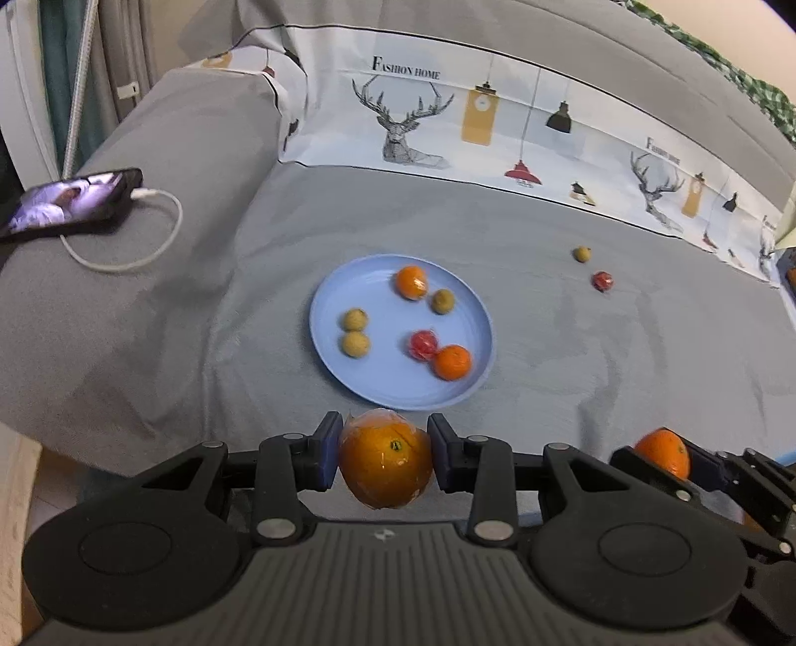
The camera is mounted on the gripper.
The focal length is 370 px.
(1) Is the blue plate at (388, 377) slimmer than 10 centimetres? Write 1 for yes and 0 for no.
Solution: 0
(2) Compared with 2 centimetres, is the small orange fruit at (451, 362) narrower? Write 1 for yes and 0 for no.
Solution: 0
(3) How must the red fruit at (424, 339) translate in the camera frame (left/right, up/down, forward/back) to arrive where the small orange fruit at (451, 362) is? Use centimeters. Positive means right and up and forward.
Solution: [2.8, -2.2, -0.9]
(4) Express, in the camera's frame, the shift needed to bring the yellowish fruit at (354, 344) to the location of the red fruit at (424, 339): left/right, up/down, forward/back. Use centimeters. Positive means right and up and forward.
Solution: [7.0, 0.4, 1.0]
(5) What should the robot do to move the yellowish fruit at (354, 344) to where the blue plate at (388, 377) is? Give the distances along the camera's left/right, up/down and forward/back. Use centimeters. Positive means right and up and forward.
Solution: [3.3, -3.4, 0.4]
